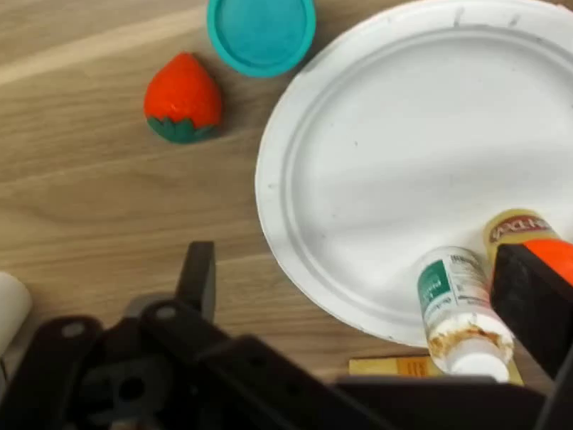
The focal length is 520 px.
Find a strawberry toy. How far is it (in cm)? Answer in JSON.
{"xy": [184, 97], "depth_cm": 27.5}
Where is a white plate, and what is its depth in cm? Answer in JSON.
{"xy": [440, 107], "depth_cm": 29.3}
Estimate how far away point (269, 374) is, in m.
0.088
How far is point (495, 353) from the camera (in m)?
0.257
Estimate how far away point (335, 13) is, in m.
0.283
